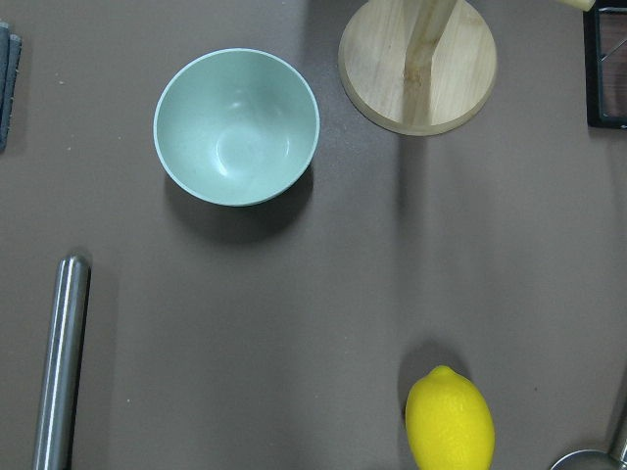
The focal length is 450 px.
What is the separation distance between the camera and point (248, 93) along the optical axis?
407 mm

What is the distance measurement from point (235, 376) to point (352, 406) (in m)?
0.102

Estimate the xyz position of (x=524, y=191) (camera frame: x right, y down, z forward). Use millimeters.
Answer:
(191, -38, 412)

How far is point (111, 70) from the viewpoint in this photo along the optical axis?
435 millimetres

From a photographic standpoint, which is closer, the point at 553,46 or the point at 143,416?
the point at 143,416

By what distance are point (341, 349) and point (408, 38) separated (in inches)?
11.54

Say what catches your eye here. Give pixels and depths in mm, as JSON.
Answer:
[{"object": "wooden stand", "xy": [415, 65], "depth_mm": 418}]

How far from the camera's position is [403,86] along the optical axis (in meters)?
0.419

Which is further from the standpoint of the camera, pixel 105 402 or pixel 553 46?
pixel 553 46

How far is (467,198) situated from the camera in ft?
1.350

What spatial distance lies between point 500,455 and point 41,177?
0.469 m

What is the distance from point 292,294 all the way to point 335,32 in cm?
25.6

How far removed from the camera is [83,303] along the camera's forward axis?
0.386 metres

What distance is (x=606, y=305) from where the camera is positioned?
39.4 cm

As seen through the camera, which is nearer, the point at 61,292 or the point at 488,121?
the point at 61,292

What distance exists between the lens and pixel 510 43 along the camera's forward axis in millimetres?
438

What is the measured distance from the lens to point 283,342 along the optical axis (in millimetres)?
389

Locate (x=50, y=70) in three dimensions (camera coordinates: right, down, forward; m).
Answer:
(-0.254, -0.157, 0.435)
